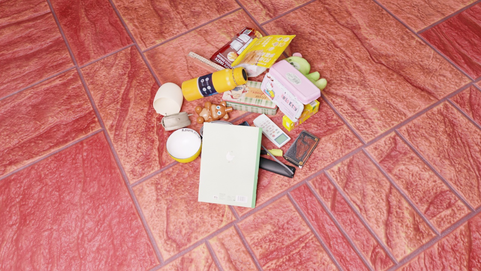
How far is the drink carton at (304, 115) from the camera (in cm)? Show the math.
Edge pixels: (283, 126), (318, 101)
Physical size across the view ≈ 14.9 cm
Size in pixels = √((318 - 283)² + (126 - 101)²) = 43 px
Focal length ≈ 340 px
Distance from the camera = focal length × physical size / size in pixels = 340 × 14.9 / 43 = 117.8 cm
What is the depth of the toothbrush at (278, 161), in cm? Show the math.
Edge pixels: (261, 145), (293, 174)
Physical size across the view ≈ 14.1 cm
Size in pixels = √((293 - 261)² + (174 - 145)²) = 43 px
Distance from the camera = focal length × physical size / size in pixels = 340 × 14.1 / 43 = 111.5 cm
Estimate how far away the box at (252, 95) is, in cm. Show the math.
Edge pixels: (221, 98), (277, 106)
Physical size across the view ≈ 20.4 cm
Size in pixels = √((277 - 221)² + (106 - 98)²) = 57 px
Distance from the camera = focal length × physical size / size in pixels = 340 × 20.4 / 57 = 121.7 cm
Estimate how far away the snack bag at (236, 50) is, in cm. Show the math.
Edge pixels: (218, 64), (254, 28)
Physical size across the view ≈ 19.9 cm
Size in pixels = √((254 - 218)² + (64 - 28)²) = 51 px
Distance from the camera = focal length × physical size / size in pixels = 340 × 19.9 / 51 = 132.7 cm
